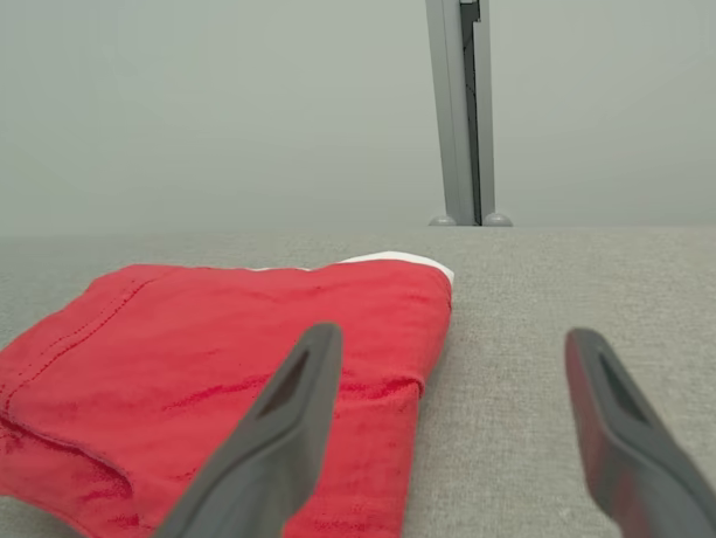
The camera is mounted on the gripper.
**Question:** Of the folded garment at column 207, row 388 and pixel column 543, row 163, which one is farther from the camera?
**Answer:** pixel column 543, row 163

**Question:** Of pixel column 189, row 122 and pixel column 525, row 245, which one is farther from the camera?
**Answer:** pixel column 189, row 122

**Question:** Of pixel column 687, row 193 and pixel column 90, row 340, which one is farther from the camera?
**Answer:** pixel column 687, row 193

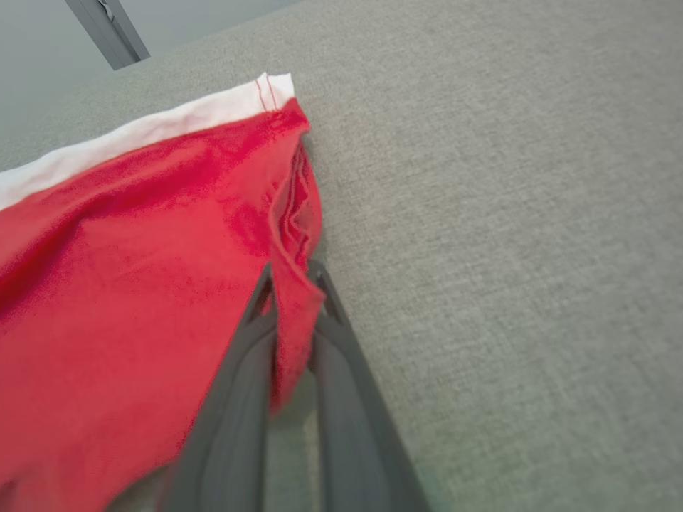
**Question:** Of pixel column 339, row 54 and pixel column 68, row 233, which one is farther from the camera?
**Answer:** pixel column 339, row 54

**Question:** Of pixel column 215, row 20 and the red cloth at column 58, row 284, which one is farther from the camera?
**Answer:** pixel column 215, row 20

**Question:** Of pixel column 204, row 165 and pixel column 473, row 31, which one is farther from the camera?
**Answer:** pixel column 473, row 31

